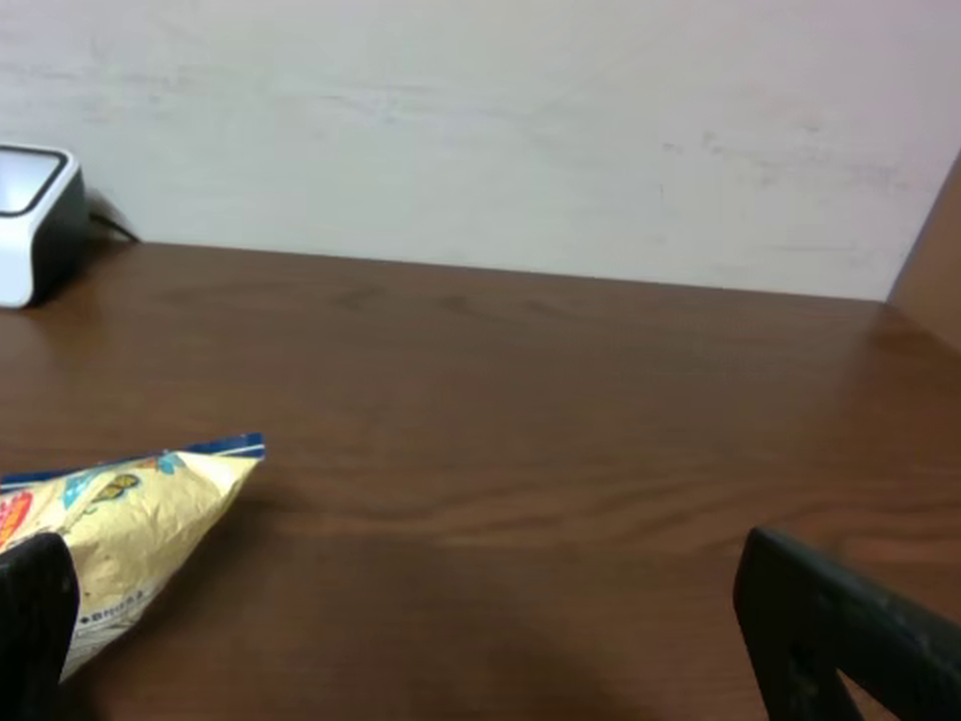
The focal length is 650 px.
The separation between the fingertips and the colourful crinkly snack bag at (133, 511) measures 15.6 centimeters.
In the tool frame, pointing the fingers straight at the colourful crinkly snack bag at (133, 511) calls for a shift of 9.1 centimeters to the left and 6.9 centimeters down.
